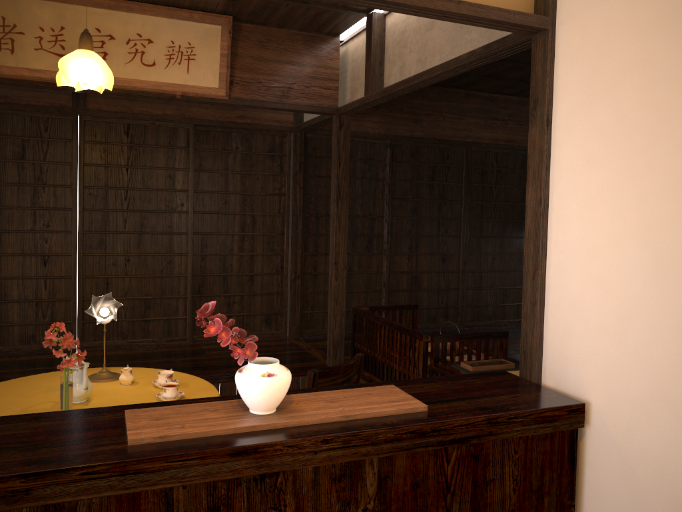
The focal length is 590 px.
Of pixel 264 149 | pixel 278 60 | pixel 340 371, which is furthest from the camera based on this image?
pixel 264 149

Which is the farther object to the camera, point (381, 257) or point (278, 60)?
point (381, 257)

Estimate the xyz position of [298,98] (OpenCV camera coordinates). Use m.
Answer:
(-0.33, -1.07, 4.49)

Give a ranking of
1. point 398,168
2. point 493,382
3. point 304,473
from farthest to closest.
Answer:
point 398,168, point 493,382, point 304,473

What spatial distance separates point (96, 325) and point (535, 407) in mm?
4106

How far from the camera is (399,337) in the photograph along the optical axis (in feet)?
12.8

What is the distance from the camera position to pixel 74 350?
5051 millimetres

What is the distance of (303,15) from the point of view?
4.15 m

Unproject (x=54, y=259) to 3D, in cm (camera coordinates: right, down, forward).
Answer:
(-242, 17, 498)

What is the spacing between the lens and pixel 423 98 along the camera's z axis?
20.3 ft

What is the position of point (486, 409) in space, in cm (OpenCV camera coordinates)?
(52, 61, 212)

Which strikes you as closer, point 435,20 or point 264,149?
point 435,20

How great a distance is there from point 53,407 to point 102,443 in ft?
4.37

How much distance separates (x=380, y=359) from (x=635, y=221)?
240cm

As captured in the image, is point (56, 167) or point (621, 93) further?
point (56, 167)

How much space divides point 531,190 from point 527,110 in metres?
4.57

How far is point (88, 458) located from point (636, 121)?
205 centimetres

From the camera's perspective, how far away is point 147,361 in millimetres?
4757

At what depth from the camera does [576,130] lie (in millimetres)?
2330

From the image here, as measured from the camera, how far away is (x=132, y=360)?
15.6 ft

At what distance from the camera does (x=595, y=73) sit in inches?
88.2

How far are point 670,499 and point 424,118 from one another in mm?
4784

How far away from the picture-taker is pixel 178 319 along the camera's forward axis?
539 centimetres
